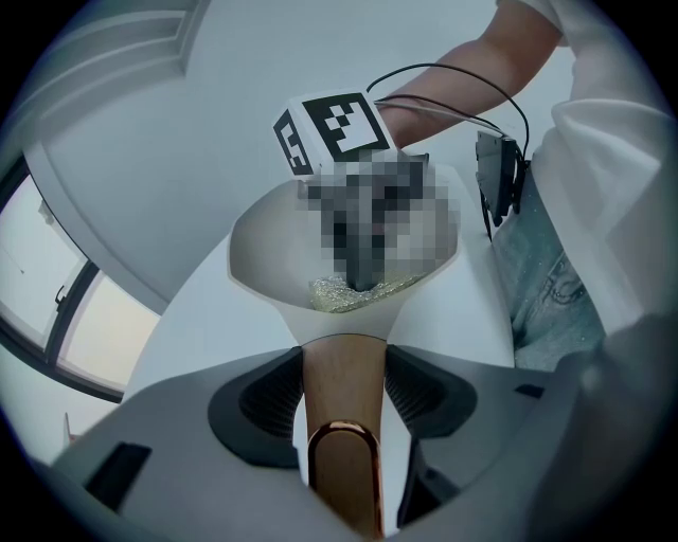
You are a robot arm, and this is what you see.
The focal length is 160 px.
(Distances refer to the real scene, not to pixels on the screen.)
> How far are the spot at (204, 255) and the spot at (483, 309) from each other?
1.500 m
> Ranking the spot at (204, 255) and the spot at (204, 178) by distance from the camera, which comes out farther?
the spot at (204, 255)
> Estimate depth: the spot at (483, 309).
0.179 m
> How much distance lies between the spot at (440, 338) and the spot at (370, 141), point to point?
0.217 m
> What's the camera depth reading for the spot at (440, 338)?
0.169 m
> Which one is closer to the lens, the spot at (249, 336) or the spot at (370, 141), in this image?
the spot at (370, 141)
> Please estimate how far the spot at (204, 178) lies from the spot at (462, 240).
1.451 m
